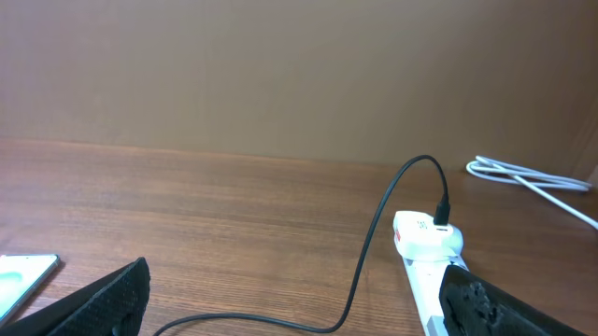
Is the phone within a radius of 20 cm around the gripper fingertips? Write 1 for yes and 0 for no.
0

